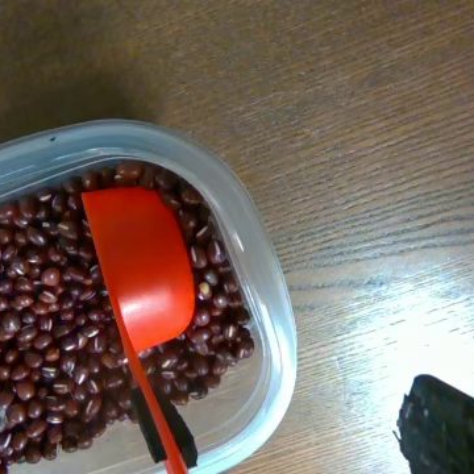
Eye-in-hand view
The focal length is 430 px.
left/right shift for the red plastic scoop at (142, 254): 0.02 m left
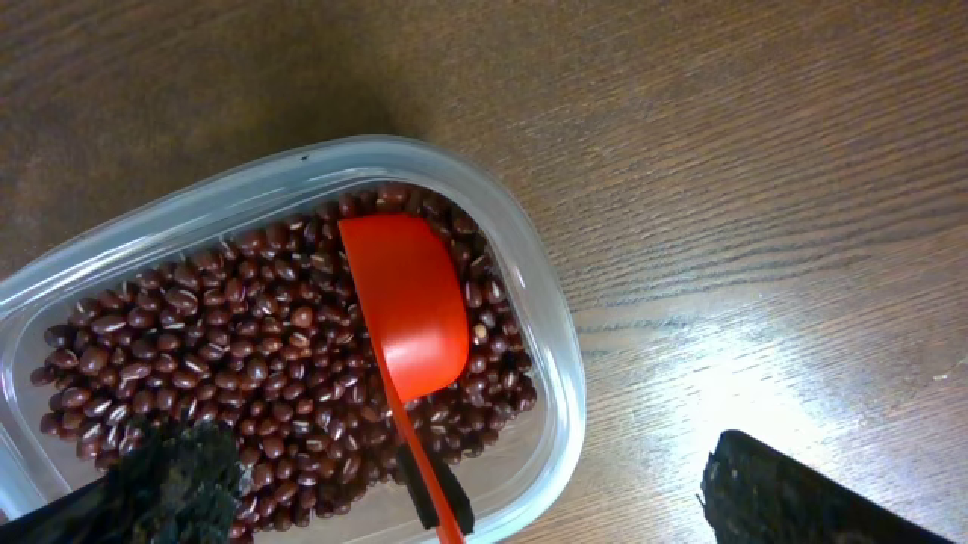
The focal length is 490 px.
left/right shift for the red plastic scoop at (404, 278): 0.02 m left
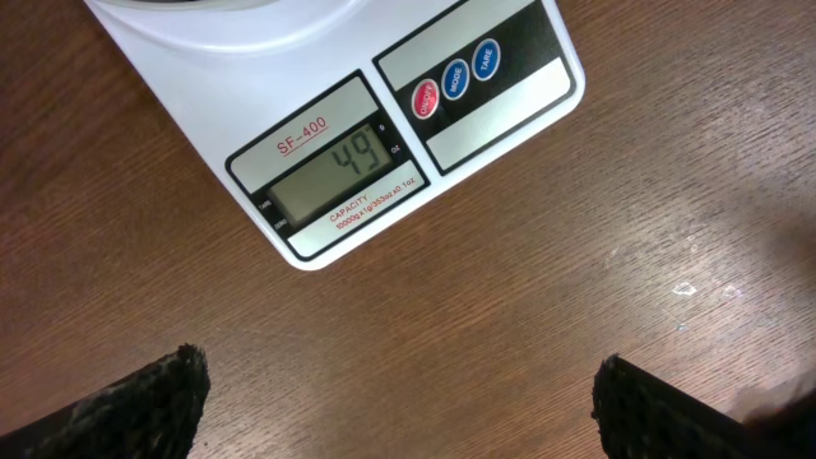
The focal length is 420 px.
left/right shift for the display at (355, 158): 0.02 m left
